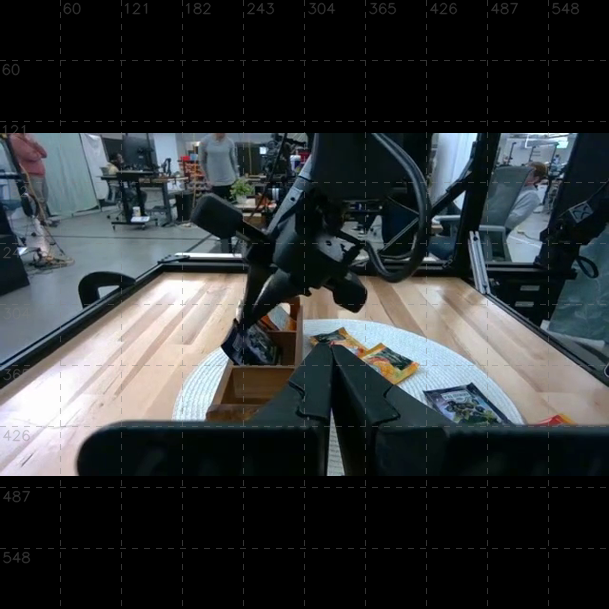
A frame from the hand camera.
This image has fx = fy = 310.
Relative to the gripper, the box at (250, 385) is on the left.
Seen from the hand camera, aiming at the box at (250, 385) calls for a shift down.
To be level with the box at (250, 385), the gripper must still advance 17.2cm.
